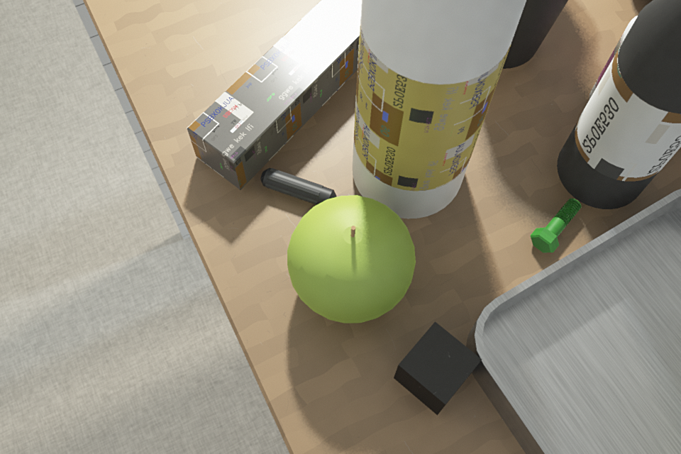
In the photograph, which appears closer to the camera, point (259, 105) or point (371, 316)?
point (371, 316)

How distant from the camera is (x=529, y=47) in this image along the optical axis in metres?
0.506

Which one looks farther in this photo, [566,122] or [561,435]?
[566,122]

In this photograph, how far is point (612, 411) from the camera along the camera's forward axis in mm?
423

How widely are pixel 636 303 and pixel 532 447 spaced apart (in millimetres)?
121

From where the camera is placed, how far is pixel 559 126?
20.01 inches

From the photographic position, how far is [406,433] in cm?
42.0

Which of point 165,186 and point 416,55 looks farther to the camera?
point 165,186

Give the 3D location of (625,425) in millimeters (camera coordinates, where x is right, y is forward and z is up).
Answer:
(167, 420, -116)

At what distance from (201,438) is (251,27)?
97.1 centimetres

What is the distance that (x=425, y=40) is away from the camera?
31.4 cm

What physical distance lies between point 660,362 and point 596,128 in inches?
5.79

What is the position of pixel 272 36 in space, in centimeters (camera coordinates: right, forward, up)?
(-5.1, 53.8, 14.3)

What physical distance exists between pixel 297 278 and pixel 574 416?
18.2 cm

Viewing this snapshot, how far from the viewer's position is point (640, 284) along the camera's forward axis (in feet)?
1.498

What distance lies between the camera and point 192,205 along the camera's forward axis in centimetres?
47.9

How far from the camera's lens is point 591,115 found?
0.429m
